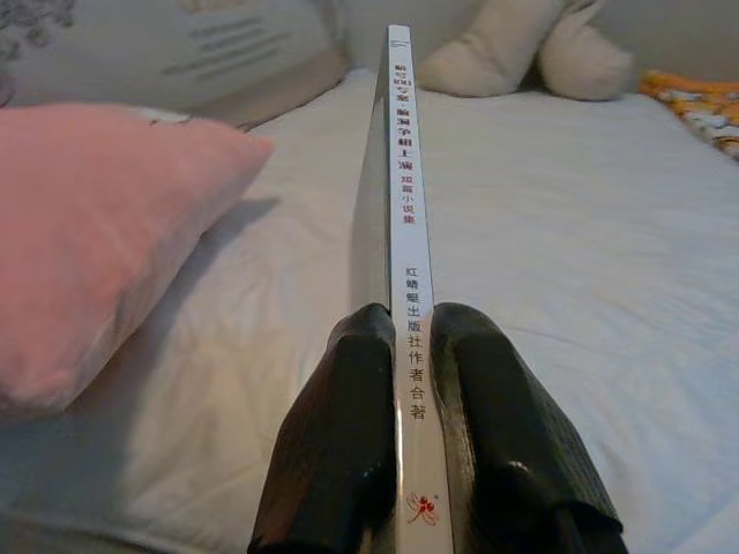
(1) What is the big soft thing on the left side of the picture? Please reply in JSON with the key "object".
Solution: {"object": "pink pillow"}
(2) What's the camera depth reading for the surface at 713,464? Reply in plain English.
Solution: The distance between the lens and the surface at 713,464 is 0.296 m.
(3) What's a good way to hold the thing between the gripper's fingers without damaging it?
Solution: Firmly but gently, without bending it
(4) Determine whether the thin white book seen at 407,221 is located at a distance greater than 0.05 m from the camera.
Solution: yes
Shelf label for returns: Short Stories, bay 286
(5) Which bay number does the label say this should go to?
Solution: Bay 286
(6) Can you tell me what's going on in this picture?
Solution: A gripper with two dark fingers is holding a thin white book with Chinese writing on its spine above a bed with a white sheet and a pink pillow.
